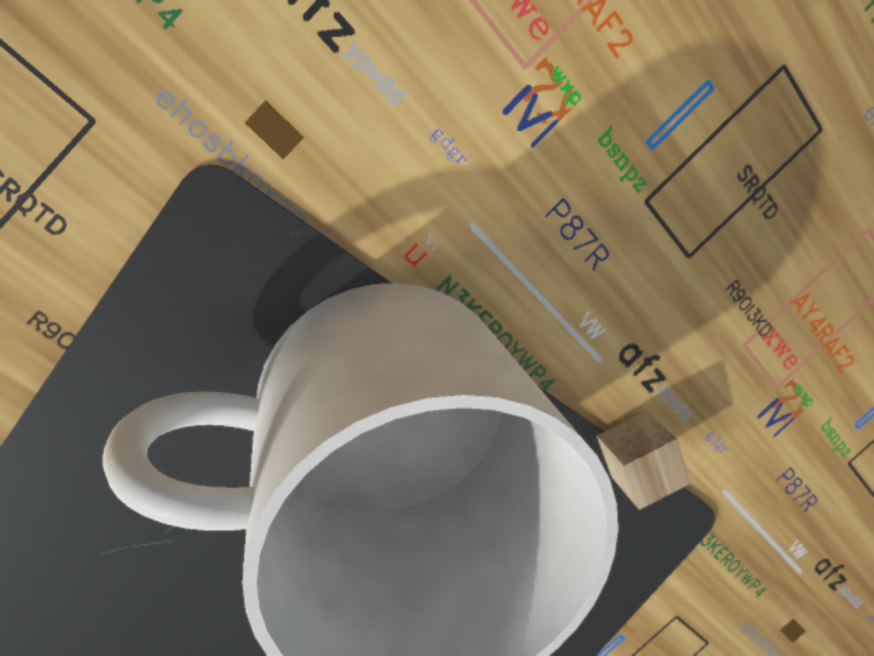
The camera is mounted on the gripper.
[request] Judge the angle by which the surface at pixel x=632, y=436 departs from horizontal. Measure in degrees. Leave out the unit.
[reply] 90
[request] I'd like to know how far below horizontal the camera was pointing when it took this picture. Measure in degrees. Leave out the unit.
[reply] 66
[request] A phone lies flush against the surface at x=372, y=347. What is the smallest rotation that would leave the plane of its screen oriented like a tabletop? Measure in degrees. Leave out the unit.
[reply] 90
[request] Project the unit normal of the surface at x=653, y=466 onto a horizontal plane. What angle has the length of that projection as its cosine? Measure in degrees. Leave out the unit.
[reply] 90
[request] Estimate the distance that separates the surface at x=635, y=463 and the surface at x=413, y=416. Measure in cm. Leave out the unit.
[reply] 8.5
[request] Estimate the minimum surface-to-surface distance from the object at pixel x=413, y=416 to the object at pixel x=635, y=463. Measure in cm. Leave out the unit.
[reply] 4.1
